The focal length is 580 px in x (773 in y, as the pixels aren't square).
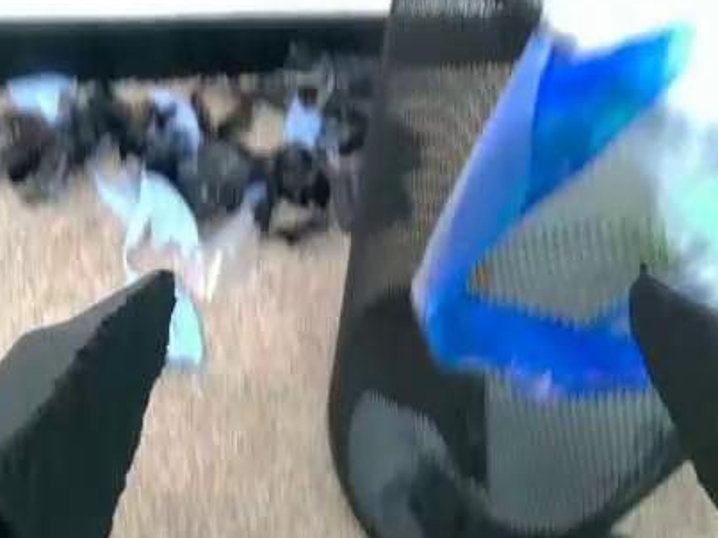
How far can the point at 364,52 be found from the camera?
599 mm

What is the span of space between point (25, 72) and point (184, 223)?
0.601ft

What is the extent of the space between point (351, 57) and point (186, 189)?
225mm

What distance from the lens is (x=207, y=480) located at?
34.7cm

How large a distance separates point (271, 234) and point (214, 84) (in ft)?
0.489

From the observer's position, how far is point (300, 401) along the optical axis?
391 millimetres

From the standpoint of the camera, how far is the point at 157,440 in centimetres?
35.2

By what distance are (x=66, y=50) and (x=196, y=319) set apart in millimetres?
221

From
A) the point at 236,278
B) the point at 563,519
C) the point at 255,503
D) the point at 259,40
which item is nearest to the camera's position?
the point at 563,519

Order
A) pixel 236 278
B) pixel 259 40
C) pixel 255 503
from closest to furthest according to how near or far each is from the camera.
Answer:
pixel 255 503, pixel 236 278, pixel 259 40

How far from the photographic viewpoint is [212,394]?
37.8 cm

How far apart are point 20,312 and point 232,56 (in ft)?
0.854

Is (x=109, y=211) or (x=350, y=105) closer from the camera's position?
(x=109, y=211)

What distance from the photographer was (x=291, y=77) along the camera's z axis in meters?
0.568

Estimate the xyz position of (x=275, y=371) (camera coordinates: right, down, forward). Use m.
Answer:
(-0.058, 0.053, 0.398)

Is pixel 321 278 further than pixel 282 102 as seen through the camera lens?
No

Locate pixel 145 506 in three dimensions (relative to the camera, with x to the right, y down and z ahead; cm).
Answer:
(-12.4, 10.3, 33.0)

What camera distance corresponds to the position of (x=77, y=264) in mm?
404

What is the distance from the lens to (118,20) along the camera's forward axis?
486mm

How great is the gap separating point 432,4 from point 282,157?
0.325 meters

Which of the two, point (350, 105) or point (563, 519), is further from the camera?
point (350, 105)

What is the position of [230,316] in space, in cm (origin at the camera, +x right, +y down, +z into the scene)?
(-9.2, 2.5, 41.2)

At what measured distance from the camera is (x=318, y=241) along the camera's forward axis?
0.470 meters
